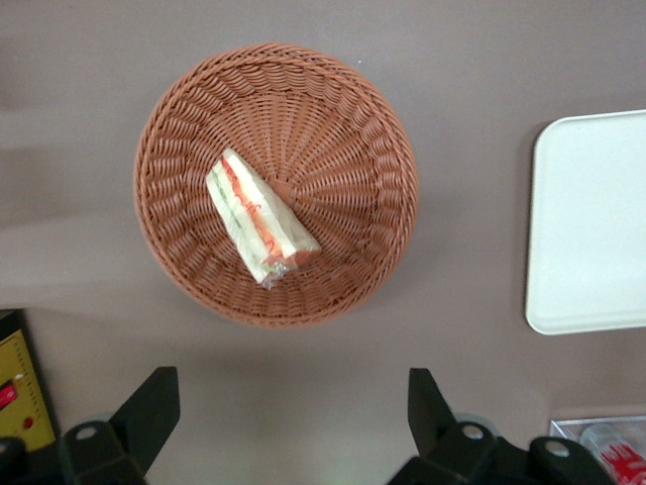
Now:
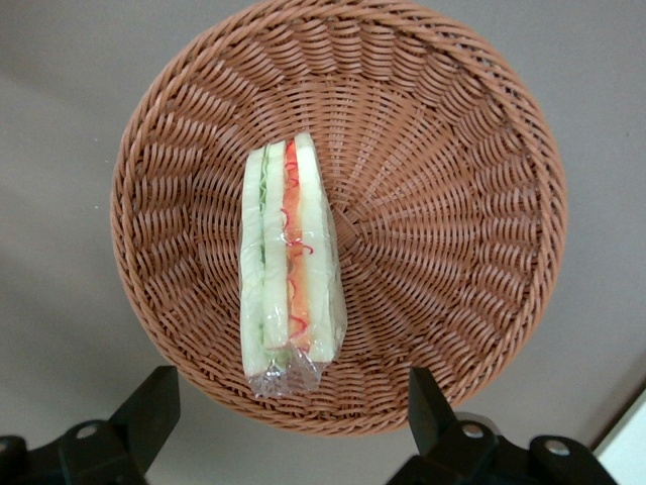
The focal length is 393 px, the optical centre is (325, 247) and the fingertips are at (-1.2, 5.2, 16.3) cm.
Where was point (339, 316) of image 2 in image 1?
[296, 233]
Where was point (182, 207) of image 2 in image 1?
[189, 231]
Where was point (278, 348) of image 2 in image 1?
[265, 260]
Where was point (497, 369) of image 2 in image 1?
[397, 257]
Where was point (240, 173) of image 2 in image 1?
[207, 192]
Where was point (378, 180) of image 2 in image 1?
[297, 151]
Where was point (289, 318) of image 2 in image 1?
[265, 244]
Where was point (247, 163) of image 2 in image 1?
[207, 184]
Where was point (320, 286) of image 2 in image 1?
[271, 219]
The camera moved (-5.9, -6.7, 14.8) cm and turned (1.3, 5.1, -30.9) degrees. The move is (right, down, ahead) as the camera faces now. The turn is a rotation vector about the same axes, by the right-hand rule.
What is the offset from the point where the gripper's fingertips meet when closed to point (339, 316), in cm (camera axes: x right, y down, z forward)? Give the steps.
In image 1: (296, 233)
Lens distortion: small
With the camera's turn undone = (296, 233) rotated by (-1.3, -5.1, 30.9) degrees = (271, 219)
Disparity in y = 219 - 316 = -97 px
Pixels from centre = 219 - 247 = -28 px
Depth = (focal length · move down - pixels from centre · move ahead) / disparity = (393 · (-6.7) - (-28) · 14.8) / (-97) = (-2633.1 - (-414.4)) / (-97) = -2218.7 / (-97) = 22.9 cm
Right of the camera = (x - centre x) · depth / focal length = (339 - 325) · 22.9 / 393 = 0.8 cm
Down from the camera = (y - centre y) · depth / focal length = (316 - 247) · 22.9 / 393 = 4.0 cm
From the fingertips = (right, down, depth) - fingertips = (0.8, 4.0, 22.9) - (-1.2, 5.2, 16.3) = (2.0, -1.2, 6.6) cm
Between the fingers? no
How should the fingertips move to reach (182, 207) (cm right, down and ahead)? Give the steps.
In image 1: (189, 231)
Lens distortion: small
With the camera's turn undone = (189, 231) rotated by (-1.3, -5.1, 30.9) degrees = (177, 160)
Disparity in y = 160 - 207 = -47 px
Pixels from centre = 160 - 247 = -87 px
Depth = (focal length · move down - pixels from centre · move ahead) / disparity = (393 · (-6.7) - (-87) · 14.8) / (-47) = (-2633.1 - (-1287.6)) / (-47) = -1345.5 / (-47) = 28.6 cm
Right of the camera = (x - centre x) · depth / focal length = (182 - 325) · 28.6 / 393 = -10.4 cm
Down from the camera = (y - centre y) · depth / focal length = (207 - 247) · 28.6 / 393 = -2.9 cm
From the fingertips = (right, down, depth) - fingertips = (-10.4, -2.9, 28.6) - (-1.2, 5.2, 16.3) = (-9.2, -8.1, 12.3) cm
Between the fingers? no
